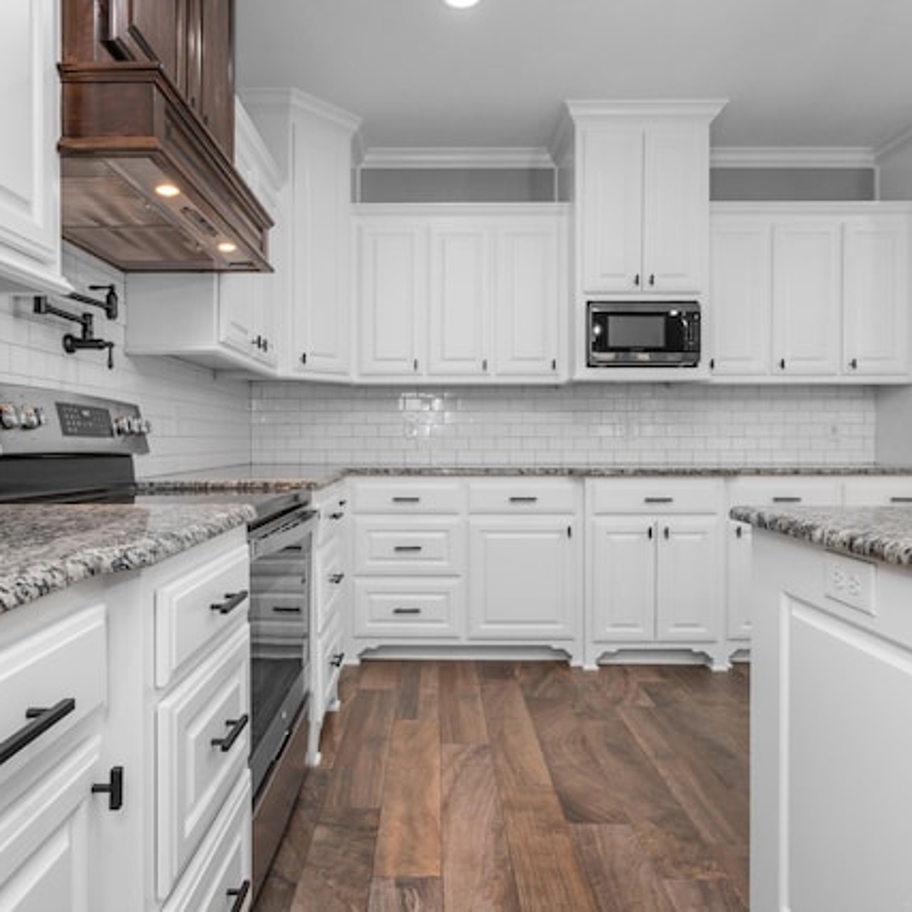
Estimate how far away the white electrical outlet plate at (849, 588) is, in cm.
120.7
